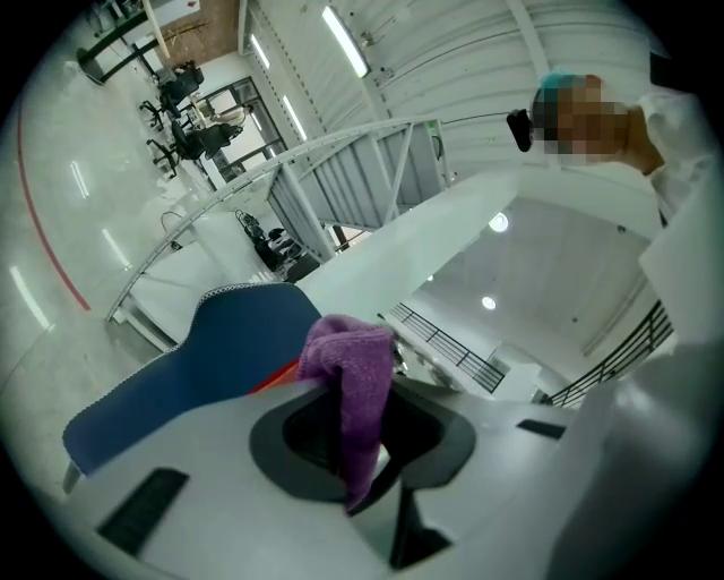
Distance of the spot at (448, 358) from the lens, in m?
5.291
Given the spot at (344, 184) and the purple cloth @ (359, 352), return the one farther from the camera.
spot at (344, 184)
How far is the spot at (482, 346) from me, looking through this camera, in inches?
197.3
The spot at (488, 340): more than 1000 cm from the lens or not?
no
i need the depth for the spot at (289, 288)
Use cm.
44.9
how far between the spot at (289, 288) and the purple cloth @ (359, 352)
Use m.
0.416
